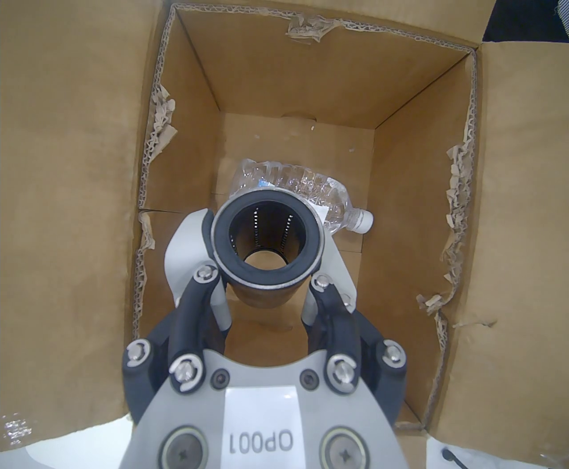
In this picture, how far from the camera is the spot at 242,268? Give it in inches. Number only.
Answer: 3.5
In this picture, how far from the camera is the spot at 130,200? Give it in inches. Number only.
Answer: 5.3
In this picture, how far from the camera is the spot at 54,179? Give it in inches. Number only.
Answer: 4.3
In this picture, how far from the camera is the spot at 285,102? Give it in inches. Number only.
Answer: 10.1
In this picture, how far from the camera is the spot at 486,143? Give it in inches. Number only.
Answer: 5.4
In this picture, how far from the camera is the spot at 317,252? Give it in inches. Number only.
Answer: 3.7
